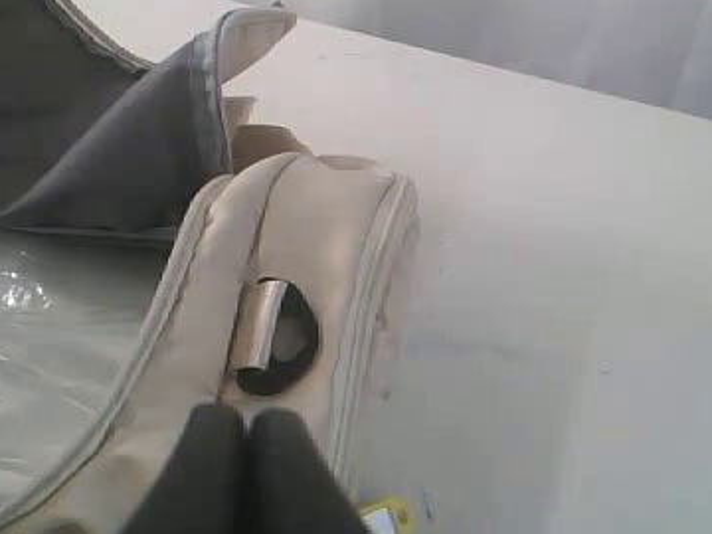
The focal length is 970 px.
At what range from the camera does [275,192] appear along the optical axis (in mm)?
411

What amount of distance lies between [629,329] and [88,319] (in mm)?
303

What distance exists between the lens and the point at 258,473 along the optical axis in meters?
0.10

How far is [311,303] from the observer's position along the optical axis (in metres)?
0.39

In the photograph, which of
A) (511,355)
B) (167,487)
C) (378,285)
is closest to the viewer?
(167,487)

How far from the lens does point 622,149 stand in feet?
2.20

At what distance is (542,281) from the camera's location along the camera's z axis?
0.59 meters

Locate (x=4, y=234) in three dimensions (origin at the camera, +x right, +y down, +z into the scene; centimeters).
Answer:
(-18.3, -1.7, 49.4)

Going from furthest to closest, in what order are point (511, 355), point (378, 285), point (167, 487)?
point (511, 355)
point (378, 285)
point (167, 487)

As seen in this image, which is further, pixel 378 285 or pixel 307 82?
pixel 307 82

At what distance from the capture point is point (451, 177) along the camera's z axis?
64.7 centimetres

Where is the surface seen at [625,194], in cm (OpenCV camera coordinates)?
(17.0, -4.7, 64.4)

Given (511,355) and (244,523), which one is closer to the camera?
(244,523)

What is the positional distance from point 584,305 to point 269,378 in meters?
0.27

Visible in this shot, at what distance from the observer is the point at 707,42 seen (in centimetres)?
74.4

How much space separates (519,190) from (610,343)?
4.85 inches

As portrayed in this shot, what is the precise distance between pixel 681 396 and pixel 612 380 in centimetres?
3.5

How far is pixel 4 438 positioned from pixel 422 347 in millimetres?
238

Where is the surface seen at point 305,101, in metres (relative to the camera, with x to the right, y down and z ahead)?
(-0.036, -0.118, 0.690)

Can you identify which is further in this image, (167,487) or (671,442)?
(671,442)

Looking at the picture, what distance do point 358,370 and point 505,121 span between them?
0.35 metres

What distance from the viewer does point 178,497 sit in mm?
92

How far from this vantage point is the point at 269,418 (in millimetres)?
110
